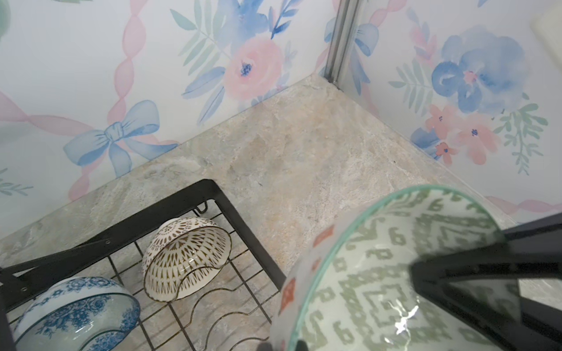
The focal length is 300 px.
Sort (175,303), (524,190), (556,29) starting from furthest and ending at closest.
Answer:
(524,190)
(175,303)
(556,29)

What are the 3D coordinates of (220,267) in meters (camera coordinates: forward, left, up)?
(0.405, 0.083, -0.118)

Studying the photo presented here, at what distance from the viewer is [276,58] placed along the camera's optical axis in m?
0.615

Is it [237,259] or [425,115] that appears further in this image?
[425,115]

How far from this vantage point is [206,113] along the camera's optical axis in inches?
22.42

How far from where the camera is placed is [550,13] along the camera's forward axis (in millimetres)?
88

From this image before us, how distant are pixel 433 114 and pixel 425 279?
0.554 meters

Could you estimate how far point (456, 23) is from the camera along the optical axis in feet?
1.707

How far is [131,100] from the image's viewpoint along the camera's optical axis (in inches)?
17.76

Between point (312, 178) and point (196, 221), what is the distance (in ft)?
0.837

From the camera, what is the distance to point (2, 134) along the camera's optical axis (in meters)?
0.364

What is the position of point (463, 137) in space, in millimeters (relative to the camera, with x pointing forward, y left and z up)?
(595, -360, 70)

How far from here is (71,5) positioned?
339 millimetres

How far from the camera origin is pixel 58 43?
1.150ft

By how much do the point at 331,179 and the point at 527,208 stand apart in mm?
375

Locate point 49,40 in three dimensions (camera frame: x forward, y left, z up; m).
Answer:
(0.343, 0.262, 0.143)

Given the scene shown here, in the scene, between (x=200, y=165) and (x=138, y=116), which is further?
(x=200, y=165)

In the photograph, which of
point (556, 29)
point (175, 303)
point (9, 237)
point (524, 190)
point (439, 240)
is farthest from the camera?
point (524, 190)

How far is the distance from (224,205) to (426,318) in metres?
0.326

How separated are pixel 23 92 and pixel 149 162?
0.200 m

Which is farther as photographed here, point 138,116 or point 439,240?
point 138,116

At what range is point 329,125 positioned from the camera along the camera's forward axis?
0.627m

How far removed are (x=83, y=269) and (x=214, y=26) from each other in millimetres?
377
